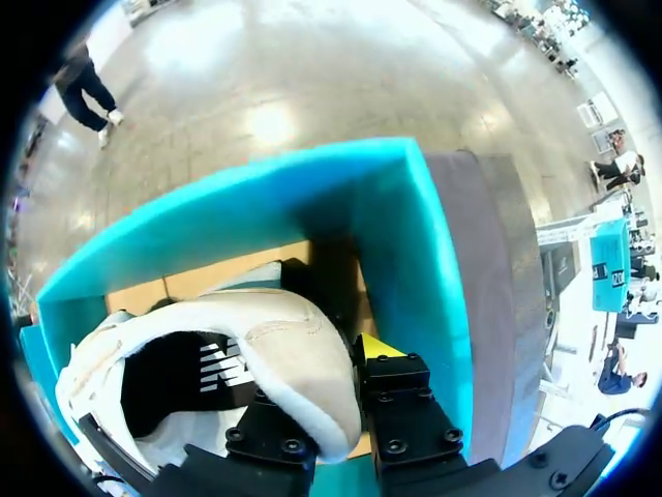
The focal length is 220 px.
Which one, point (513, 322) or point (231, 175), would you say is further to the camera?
point (513, 322)

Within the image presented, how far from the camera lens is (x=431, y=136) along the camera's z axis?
1174mm

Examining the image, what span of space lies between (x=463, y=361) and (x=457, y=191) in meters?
0.22

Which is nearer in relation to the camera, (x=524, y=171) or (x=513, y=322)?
(x=513, y=322)

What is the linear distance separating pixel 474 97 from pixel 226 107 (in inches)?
77.98

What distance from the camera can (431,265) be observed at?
82 mm

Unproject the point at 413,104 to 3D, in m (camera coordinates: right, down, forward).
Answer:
(0.461, -1.027, 1.176)

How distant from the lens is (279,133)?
1020 mm

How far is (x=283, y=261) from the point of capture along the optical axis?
19.7 centimetres

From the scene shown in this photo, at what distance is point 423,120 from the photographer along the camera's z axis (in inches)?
46.30

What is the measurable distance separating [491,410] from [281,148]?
1272mm

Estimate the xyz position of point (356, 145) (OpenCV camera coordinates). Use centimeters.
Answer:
(0.4, -4.0, 7.3)

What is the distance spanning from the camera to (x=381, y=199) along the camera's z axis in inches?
4.46

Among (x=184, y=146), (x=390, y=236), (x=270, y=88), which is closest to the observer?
(x=390, y=236)

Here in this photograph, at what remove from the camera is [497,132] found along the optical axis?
4.284 ft

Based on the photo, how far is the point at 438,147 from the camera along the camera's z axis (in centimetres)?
117.3

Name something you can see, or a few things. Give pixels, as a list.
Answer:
- shoe [238,363]

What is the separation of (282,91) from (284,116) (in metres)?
0.23
